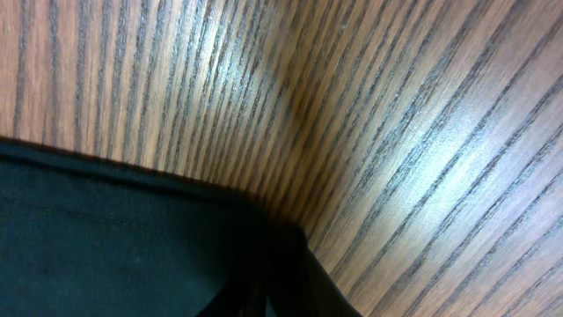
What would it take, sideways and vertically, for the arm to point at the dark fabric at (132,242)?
I'd say 4.9 cm to the left and 0.6 cm up.
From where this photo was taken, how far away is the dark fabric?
Around 9.5 cm.
